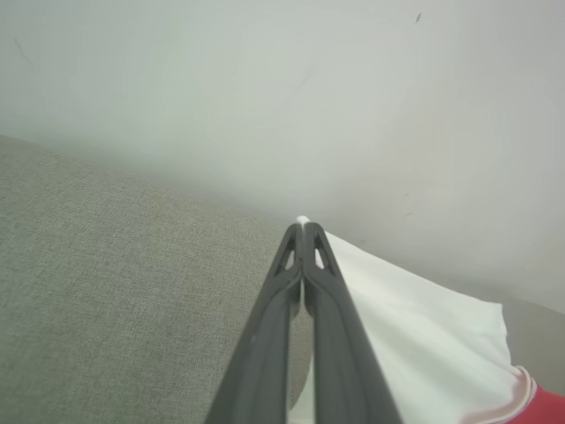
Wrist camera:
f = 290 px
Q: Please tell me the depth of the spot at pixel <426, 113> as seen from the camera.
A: Looks like 369 millimeters.
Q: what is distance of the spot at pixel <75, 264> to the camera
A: About 212 millimeters.
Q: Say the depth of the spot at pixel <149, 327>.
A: I'd estimate 198 millimeters.
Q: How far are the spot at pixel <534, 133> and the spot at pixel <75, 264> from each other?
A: That's roughly 567 millimeters.
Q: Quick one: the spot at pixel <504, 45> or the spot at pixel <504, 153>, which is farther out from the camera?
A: Farther: the spot at pixel <504, 153>
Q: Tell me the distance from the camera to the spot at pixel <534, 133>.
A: It's about 382 millimeters away.
